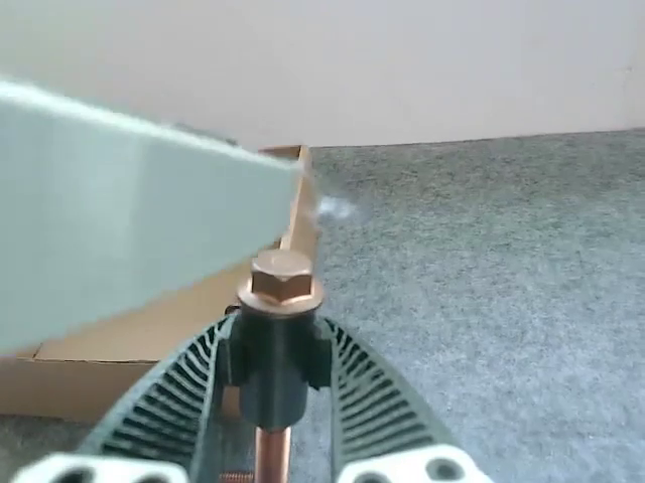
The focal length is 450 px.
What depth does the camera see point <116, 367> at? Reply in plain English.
It's roughly 21.5 cm from the lens.
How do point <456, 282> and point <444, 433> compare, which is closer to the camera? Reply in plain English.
That's point <444, 433>.
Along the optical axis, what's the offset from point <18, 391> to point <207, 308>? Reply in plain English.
It's 9.5 cm farther away.
